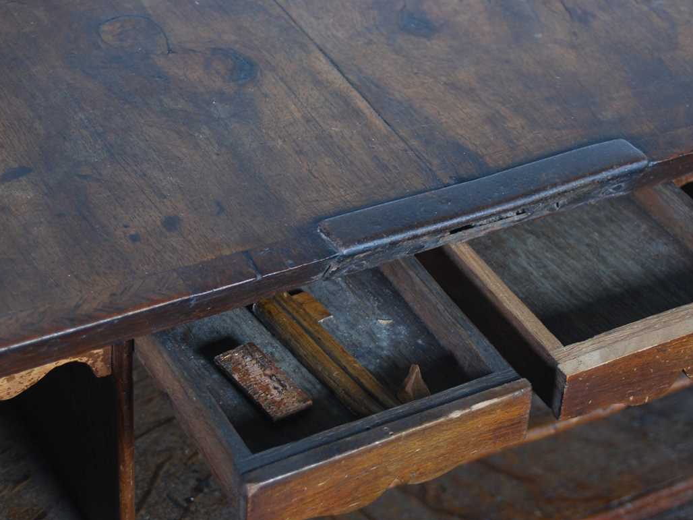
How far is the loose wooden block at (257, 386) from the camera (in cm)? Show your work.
Edge pixels: (228, 350), (295, 414)
True span: about 5.2 cm
Apparent span = sqrt((295 - 228)^2 + (414 - 350)^2) = 93 px
Focal length: about 2500 px
Distance = focal length * true span / apparent span = 2500 * 5.2 / 93 = 139.8 cm
